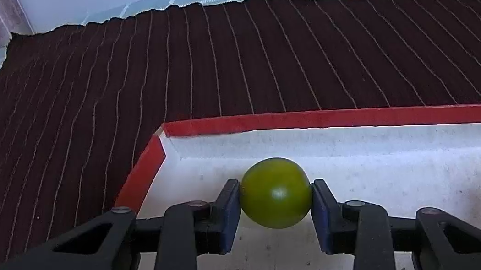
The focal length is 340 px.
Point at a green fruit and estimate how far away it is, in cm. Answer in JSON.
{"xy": [275, 188], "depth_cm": 13.1}
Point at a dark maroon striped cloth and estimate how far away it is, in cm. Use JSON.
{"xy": [61, 126], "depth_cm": 29.1}
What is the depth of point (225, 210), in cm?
10.5
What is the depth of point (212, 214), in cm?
10.3
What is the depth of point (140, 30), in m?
0.400
